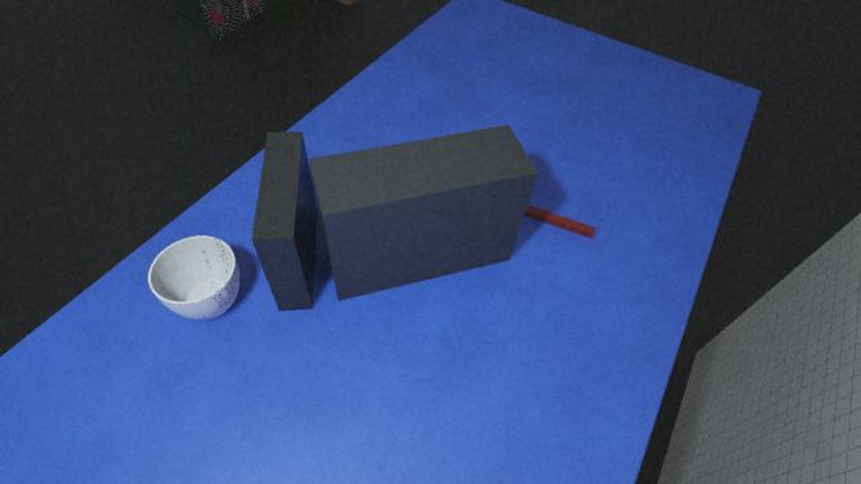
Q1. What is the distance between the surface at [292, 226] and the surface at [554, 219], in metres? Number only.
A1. 0.288

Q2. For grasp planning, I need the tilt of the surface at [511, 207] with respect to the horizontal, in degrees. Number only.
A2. 90

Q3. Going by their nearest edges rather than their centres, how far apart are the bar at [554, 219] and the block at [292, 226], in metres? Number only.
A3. 0.221

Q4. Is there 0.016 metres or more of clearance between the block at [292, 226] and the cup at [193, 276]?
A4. yes

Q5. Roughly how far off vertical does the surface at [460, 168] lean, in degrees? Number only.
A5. 90

